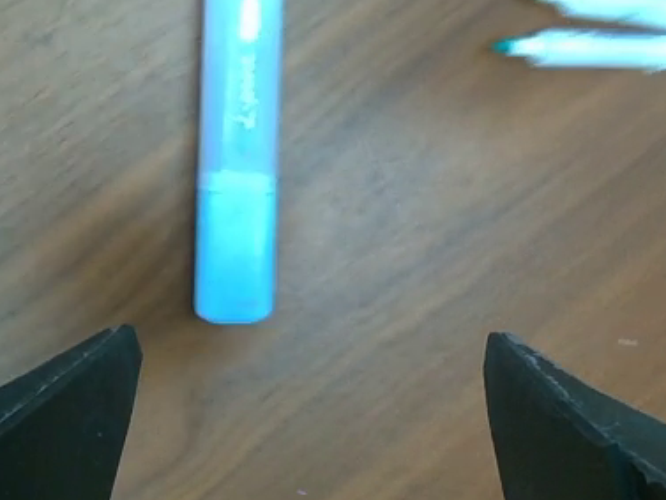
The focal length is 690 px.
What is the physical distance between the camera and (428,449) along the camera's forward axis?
0.852ft

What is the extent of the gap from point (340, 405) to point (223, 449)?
43 millimetres

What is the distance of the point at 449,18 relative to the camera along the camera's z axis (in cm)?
23.8

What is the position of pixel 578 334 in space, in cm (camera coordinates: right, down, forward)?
(9.9, 3.4, 27.6)

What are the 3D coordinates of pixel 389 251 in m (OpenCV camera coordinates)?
(0.020, 0.001, 0.243)

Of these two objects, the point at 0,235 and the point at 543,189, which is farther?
the point at 543,189

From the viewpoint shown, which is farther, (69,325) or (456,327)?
(456,327)

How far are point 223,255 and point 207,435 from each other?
0.213 ft

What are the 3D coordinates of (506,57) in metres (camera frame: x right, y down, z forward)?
(0.063, -0.070, 0.247)

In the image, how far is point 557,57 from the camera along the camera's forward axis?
0.248 metres

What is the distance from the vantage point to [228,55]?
0.201 meters

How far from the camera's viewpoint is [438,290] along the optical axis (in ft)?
0.826

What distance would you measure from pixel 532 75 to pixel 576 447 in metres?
0.189

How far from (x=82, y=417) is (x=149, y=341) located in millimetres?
104

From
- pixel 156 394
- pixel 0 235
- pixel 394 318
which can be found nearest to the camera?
pixel 0 235

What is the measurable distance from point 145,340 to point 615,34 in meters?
0.204

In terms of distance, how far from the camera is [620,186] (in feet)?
0.893

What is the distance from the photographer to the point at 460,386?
0.260 metres

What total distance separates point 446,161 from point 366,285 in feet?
0.172

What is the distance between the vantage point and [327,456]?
0.246m

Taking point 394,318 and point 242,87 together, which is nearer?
point 242,87

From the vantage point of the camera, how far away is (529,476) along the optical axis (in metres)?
0.114

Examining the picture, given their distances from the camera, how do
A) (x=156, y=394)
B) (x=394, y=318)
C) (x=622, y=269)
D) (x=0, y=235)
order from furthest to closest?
(x=622, y=269) → (x=394, y=318) → (x=156, y=394) → (x=0, y=235)
